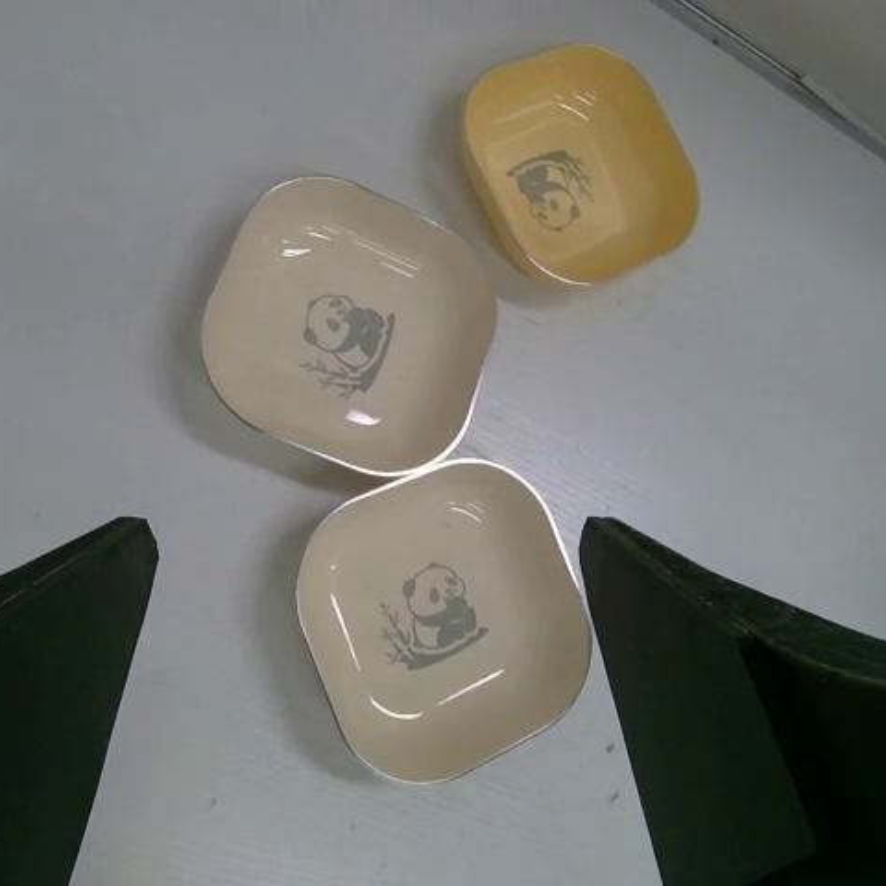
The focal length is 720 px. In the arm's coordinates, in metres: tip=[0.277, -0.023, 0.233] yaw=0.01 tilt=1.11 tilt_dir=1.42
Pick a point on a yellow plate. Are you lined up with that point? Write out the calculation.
Yellow plate: at (582, 176)
Going straight down, the gripper lands at: (248, 571)
Gap right in the image ~ 0.200 m
Gap up in the image ~ 0.248 m
Image right, in the arm's axes = (cos(yaw), sin(yaw)) = (cos(0.01), sin(0.01)) = (1.000, 0.010)
Image up, in the arm's axes = (-sin(yaw), cos(yaw)) = (-0.010, 1.000)
Move = gap right * image right + gap up * image up = 0.200 * (1.000, 0.010) + 0.248 * (-0.010, 1.000) = (0.198, 0.250) m
Goal = tip + move = (0.277, -0.023) + (0.198, 0.250) = (0.475, 0.227) m
Length of the move = sqrt(0.198**2 + 0.250**2) = 0.319 m
Lined up (within 0.02 m)? 0.319 >= 0.02, so no
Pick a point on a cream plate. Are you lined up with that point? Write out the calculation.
Cream plate: at (347, 322)
Going straight down, the gripper lands at: (248, 571)
Gap right in the image ~ 0.049 m
Gap up in the image ~ 0.135 m
Image right, in the arm's axes = (cos(yaw), sin(yaw)) = (cos(0.01), sin(0.01)) = (1.000, 0.010)
Image up, in the arm's axes = (-sin(yaw), cos(yaw)) = (-0.010, 1.000)
Move = gap right * image right + gap up * image up = 0.049 * (1.000, 0.010) + 0.135 * (-0.010, 1.000) = (0.048, 0.135) m
Goal = tip + move = (0.277, -0.023) + (0.048, 0.135) = (0.325, 0.112) m
Length of the move = sqrt(0.048**2 + 0.135**2) = 0.143 m
Lined up (within 0.02 m)? 0.143 >= 0.02, so no
